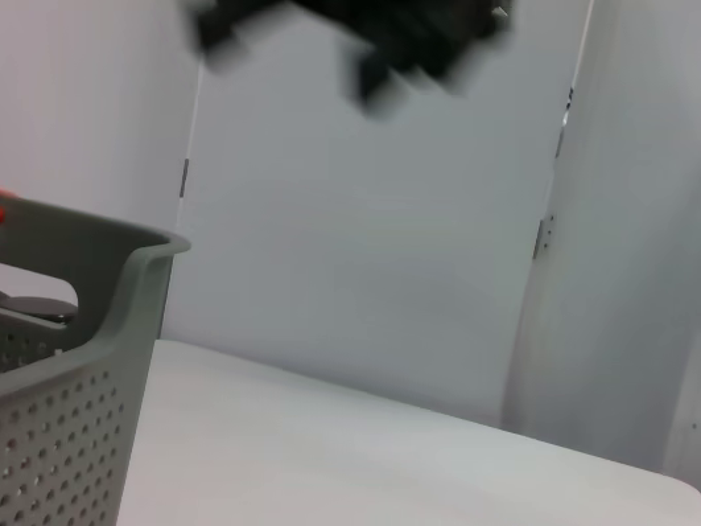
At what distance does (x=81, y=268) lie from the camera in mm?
417

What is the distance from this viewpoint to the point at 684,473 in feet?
5.408

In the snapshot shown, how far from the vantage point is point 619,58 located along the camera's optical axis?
838 mm

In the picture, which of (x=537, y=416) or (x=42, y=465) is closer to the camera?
(x=42, y=465)

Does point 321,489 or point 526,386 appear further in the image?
point 526,386

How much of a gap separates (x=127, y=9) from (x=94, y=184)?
6.32 inches

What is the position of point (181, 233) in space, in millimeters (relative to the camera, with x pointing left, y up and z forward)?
(189, 33, 900)

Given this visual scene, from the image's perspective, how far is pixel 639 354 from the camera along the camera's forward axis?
0.967m

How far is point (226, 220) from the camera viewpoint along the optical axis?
0.888m

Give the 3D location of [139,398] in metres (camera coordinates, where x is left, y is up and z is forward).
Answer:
(0.096, -0.062, 0.371)

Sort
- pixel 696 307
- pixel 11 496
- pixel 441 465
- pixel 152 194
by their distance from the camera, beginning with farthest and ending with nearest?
pixel 696 307
pixel 152 194
pixel 441 465
pixel 11 496

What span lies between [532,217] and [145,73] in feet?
1.345

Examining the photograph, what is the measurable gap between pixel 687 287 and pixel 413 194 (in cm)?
39.2

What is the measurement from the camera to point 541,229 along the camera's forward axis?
83.3 centimetres

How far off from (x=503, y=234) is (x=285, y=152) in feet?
0.812

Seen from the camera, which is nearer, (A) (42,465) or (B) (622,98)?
(A) (42,465)

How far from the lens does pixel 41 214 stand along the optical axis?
1.390 feet

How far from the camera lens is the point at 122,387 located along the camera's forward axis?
1.147ft

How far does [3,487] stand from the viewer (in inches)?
10.92

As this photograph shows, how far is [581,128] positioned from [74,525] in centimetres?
65.3

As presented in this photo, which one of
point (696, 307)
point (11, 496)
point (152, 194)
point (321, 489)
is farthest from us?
point (696, 307)

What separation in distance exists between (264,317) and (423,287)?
180 mm

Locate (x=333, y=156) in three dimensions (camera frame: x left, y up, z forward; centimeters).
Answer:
(1.8, 11.4, 85.5)
